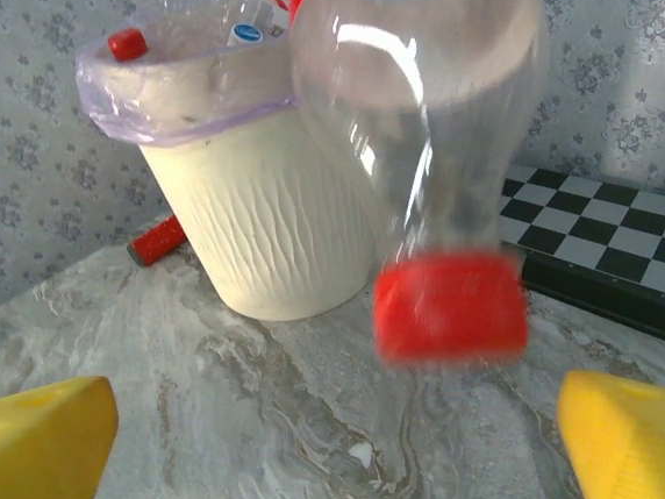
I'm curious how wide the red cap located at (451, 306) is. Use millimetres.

19 millimetres

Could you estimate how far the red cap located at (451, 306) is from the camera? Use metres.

0.083 metres

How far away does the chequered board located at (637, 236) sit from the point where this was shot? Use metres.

0.470 metres

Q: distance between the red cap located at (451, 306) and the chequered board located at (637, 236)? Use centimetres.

48.7 centimetres

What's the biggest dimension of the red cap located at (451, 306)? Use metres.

0.029 metres

